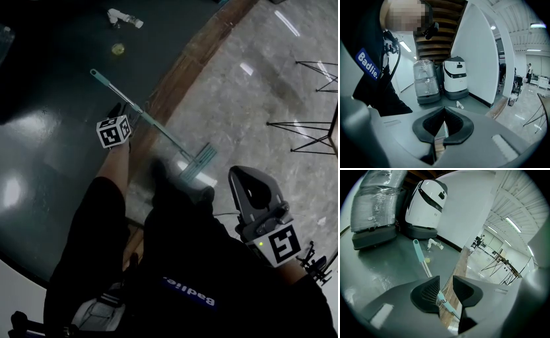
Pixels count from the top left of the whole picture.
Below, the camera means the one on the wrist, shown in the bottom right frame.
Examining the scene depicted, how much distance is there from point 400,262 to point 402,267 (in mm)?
63

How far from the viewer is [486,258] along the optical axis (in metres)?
3.111

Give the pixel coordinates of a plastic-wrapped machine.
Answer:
(373, 206)

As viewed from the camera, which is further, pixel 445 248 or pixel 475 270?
pixel 475 270

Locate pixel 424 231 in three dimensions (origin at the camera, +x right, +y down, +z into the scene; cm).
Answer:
(-33.6, -33.8, 71.6)

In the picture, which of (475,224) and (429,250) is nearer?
(429,250)

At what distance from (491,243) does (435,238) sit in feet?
21.582

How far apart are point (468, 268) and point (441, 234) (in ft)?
3.687

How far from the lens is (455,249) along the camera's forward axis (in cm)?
108.6

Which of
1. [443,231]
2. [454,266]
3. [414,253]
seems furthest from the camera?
[443,231]

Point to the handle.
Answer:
[442,298]

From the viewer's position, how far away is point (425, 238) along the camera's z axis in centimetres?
79.9

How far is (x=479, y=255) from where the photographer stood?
290.2cm

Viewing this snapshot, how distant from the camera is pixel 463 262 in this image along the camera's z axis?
783mm

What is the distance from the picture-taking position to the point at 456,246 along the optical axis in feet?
3.510

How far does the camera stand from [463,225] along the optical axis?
33.90 inches

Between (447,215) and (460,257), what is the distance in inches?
35.75

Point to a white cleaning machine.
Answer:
(427,202)

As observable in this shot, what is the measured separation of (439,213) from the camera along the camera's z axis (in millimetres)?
755

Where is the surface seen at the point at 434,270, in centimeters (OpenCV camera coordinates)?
(-10.9, 17.4, 46.9)
